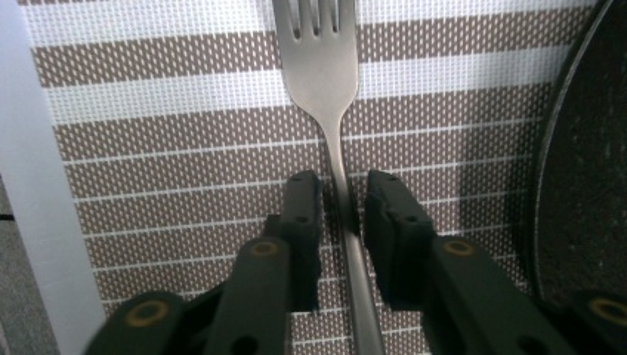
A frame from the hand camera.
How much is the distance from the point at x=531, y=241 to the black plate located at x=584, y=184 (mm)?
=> approx. 26 mm
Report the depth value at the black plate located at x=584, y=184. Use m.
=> approx. 0.102 m
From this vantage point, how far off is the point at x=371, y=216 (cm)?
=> approx. 8.7 cm
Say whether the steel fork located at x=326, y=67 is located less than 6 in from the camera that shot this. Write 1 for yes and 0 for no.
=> 1
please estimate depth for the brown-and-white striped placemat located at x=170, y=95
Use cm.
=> approx. 10.0 cm
